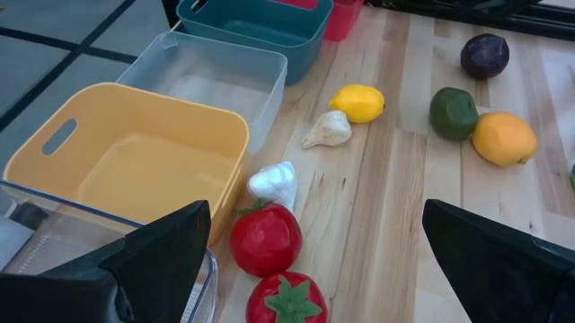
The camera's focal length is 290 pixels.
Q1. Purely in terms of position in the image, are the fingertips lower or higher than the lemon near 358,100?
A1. lower

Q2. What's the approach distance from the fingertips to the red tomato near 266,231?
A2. 122 mm

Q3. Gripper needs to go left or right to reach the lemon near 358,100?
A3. right

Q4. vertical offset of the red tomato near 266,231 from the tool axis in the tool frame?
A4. down: 87 mm

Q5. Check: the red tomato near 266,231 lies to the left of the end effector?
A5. yes

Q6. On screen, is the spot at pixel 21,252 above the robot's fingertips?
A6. no

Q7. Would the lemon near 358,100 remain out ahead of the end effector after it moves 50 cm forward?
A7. no

